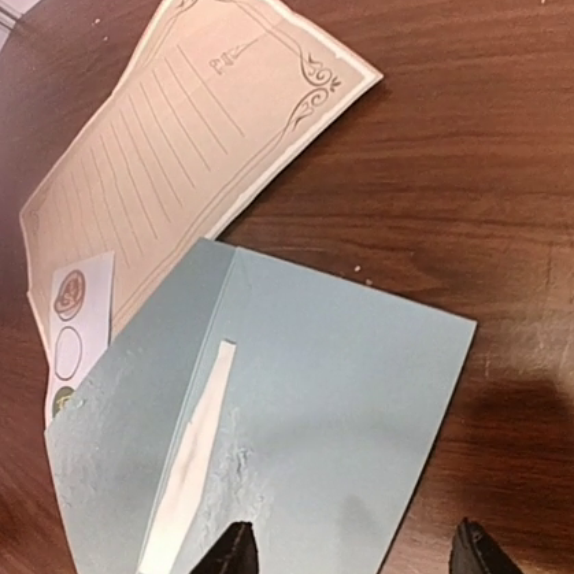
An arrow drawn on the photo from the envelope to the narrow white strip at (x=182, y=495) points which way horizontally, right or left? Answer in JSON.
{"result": "left"}
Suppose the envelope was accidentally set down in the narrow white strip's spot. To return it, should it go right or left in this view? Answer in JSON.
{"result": "right"}
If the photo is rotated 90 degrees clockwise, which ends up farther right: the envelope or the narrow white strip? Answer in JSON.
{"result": "the envelope"}
